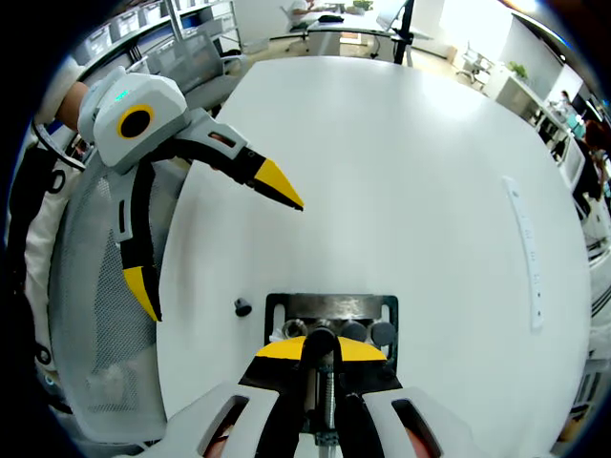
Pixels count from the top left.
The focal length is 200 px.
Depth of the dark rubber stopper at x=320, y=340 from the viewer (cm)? 12.1
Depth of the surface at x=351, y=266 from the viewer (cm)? 21.6
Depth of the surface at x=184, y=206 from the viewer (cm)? 24.6
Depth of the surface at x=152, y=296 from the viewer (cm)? 11.9
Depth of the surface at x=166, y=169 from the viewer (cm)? 24.0
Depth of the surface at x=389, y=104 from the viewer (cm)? 31.5
